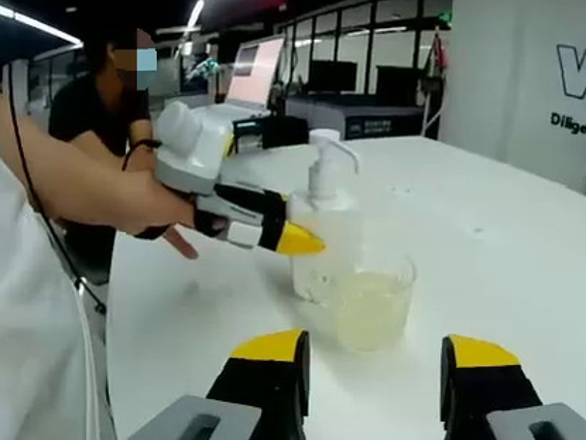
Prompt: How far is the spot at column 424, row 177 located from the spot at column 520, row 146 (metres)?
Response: 2.234

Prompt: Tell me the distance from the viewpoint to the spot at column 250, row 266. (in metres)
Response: 0.415

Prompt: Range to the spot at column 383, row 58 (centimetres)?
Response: 384.1

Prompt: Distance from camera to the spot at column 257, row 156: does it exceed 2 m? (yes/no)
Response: no

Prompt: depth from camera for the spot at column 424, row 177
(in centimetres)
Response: 75.3

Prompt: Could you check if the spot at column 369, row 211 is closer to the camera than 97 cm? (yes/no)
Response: yes

